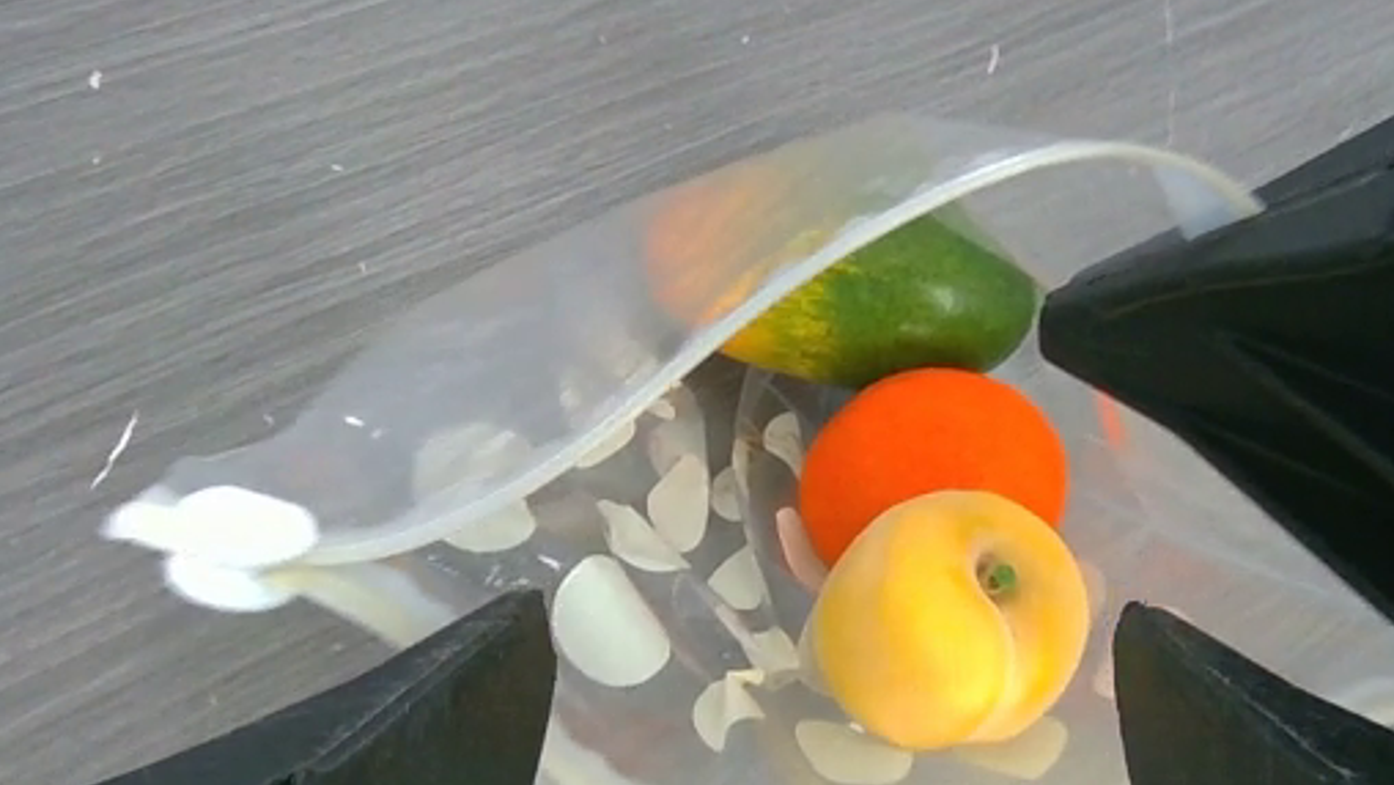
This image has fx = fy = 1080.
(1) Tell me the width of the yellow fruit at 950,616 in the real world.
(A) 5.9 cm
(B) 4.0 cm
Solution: (A)
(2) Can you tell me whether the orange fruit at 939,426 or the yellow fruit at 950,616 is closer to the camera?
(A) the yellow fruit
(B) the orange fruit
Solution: (A)
